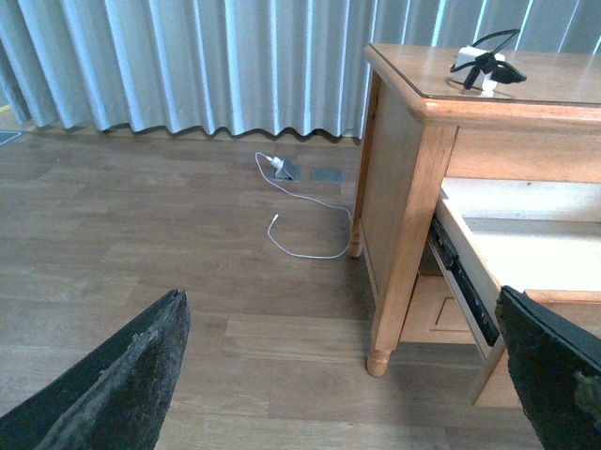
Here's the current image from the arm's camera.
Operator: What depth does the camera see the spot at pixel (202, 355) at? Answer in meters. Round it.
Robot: 0.73 meters
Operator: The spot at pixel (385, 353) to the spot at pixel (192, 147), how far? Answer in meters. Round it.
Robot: 1.30 meters
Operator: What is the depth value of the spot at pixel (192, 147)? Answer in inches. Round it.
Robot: 65 inches
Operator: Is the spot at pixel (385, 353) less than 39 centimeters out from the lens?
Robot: No
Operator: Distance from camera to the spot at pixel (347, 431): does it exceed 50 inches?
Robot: No
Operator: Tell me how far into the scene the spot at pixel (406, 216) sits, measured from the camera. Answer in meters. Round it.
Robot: 0.48 meters
